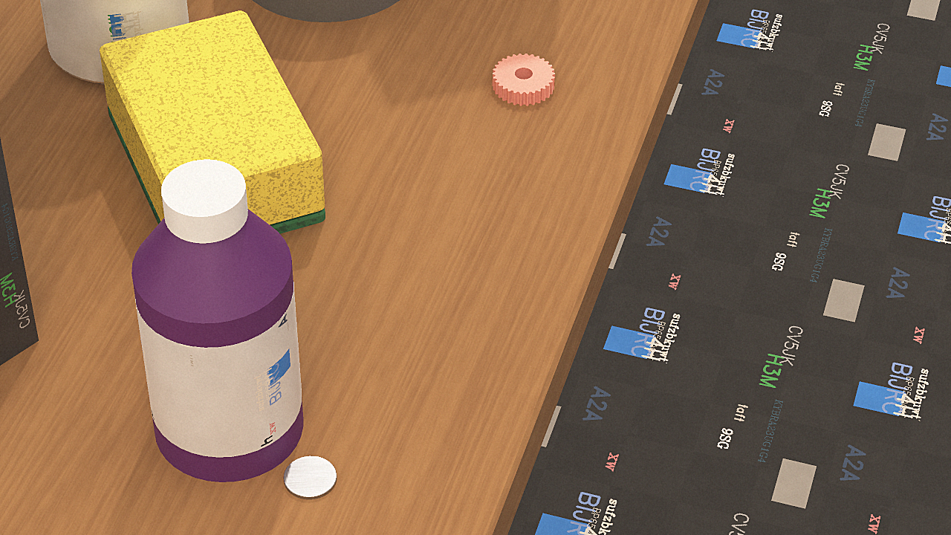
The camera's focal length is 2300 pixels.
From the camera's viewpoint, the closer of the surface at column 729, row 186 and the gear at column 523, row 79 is the gear at column 523, row 79.
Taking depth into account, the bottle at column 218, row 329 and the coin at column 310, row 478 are 8.9 centimetres apart.
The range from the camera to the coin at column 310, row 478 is 88.9 centimetres.
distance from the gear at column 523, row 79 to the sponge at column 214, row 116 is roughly 15.1 centimetres
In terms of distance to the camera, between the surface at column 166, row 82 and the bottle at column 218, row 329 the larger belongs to the surface at column 166, row 82.
